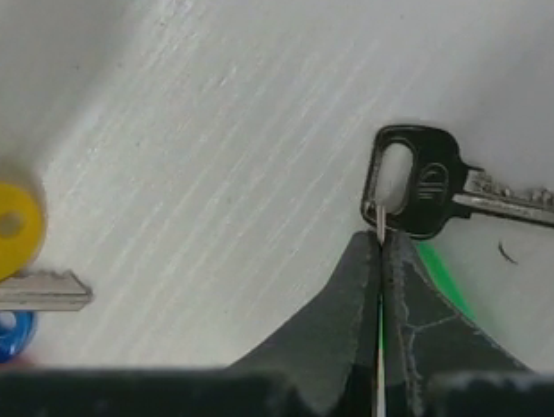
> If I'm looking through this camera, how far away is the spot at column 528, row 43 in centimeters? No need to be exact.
roughly 14cm
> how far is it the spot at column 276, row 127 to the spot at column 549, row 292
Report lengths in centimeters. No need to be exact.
roughly 7cm
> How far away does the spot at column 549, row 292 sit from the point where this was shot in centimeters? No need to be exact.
roughly 15cm
